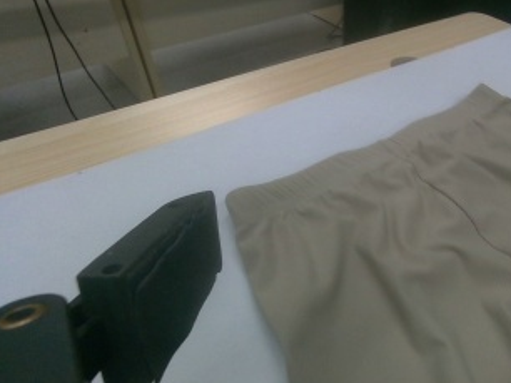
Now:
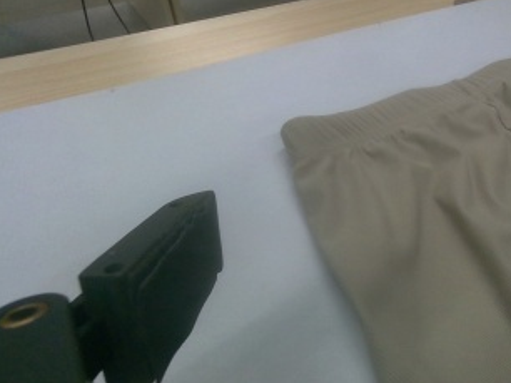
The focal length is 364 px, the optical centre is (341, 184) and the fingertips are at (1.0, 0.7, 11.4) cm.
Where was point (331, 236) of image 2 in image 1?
[265, 288]
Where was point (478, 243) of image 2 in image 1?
[388, 283]
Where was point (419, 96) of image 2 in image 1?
[347, 158]
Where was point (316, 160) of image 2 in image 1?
[254, 223]
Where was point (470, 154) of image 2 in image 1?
[387, 206]
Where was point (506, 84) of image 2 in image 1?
[421, 142]
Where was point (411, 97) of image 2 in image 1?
[340, 160]
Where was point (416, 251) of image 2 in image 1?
[336, 294]
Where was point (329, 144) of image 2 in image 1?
[266, 208]
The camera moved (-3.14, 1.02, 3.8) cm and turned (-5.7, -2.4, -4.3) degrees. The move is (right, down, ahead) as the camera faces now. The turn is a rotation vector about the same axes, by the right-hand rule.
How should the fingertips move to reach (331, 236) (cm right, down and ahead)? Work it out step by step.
In image 1: (265, 288)
Lens distortion: small
Corrected for the turn = (265, 288) rotated by (5.7, 2.4, 4.3) degrees = (276, 244)
Shift in x = 276 - 331 = -55 px
Pixels from centre = 276 - 341 = -65 px
Depth = (focal length * move right - pixels from centre * move ahead) / shift = (364 * (-3.14) - (-65) * 3.8) / (-55) = (-1142.96 - (-247)) / (-55) = -895.96 / (-55) = 16.3 cm
Right of the camera = (x - centre x) * depth / focal length = (331 - 341) * 16.3 / 364 = -0.4 cm
Down from the camera = (y - centre y) * depth / focal length = (236 - 184) * 16.3 / 364 = 2.3 cm
Offset = (right, down, depth) - fingertips = (-0.4, 2.3, 16.3) - (1.0, 0.7, 11.4) = (-1.4, 1.6, 4.9) cm
If I closed now, would that point be between the fingertips? no
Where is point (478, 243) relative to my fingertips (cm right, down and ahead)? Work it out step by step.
In image 1: (388, 283)
Lens distortion: small
Corrected for the turn = (388, 283) rotated by (5.7, 2.4, 4.3) degrees = (396, 249)
Shift in x = 396 - 478 = -82 px
Pixels from centre = 396 - 341 = 55 px
Depth = (focal length * move right - pixels from centre * move ahead) / shift = (364 * (-3.14) - 55 * 3.8) / (-82) = (-1142.96 - 209) / (-82) = -1351.96 / (-82) = 16.5 cm
Right of the camera = (x - centre x) * depth / focal length = (478 - 341) * 16.5 / 364 = 6.2 cm
Down from the camera = (y - centre y) * depth / focal length = (243 - 184) * 16.5 / 364 = 2.7 cm
Offset = (right, down, depth) - fingertips = (6.2, 2.7, 16.5) - (1.0, 0.7, 11.4) = (5.2, 2.0, 5.1) cm
If I closed now, would that point be between the fingertips? no
